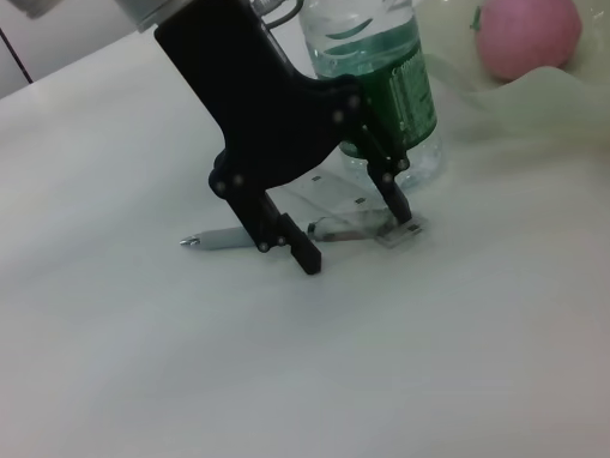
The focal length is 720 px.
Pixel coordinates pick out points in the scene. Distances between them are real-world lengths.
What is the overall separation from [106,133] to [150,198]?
0.474ft

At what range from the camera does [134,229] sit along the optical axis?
49.6 centimetres

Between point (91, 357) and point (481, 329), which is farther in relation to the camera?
point (91, 357)

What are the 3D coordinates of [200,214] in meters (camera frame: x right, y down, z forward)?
(-0.070, -0.010, 0.486)

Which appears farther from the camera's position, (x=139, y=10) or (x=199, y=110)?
(x=199, y=110)

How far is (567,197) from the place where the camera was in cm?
38.9

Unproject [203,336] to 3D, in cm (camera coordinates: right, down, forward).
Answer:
(-5.5, 5.8, 38.8)

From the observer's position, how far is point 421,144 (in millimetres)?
417

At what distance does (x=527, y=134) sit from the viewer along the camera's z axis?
0.442m

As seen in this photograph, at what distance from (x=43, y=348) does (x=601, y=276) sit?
0.304 m

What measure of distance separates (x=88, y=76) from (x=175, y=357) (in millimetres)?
474

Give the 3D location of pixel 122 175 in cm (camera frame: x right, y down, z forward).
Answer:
(-14.2, -4.2, 56.5)

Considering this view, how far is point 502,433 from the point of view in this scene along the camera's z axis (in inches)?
11.45

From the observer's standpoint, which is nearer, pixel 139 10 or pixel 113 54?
pixel 139 10

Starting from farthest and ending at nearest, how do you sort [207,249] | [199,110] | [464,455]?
[199,110] → [207,249] → [464,455]

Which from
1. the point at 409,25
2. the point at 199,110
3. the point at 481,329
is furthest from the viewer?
the point at 199,110

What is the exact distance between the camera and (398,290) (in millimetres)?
371

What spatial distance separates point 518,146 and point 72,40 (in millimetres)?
592

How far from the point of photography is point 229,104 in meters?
0.326

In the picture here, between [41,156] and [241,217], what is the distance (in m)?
0.346

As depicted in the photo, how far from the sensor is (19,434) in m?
0.372

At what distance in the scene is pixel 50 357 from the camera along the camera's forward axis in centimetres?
41.3

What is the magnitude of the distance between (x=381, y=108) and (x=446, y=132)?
92 mm
